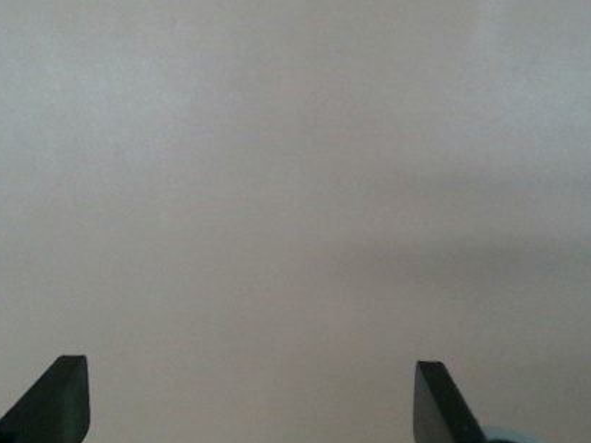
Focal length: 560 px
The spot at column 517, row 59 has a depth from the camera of 0.589 m.
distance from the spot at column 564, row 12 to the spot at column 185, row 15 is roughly 0.406 m
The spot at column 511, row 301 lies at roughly 0.631 m from the camera.
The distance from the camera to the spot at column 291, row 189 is 0.603 m.
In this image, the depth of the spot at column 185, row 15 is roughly 0.570 m.
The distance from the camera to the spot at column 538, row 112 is 0.599 m.
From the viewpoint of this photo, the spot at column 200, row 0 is 0.568 m away.
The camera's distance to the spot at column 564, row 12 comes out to 0.583 m.
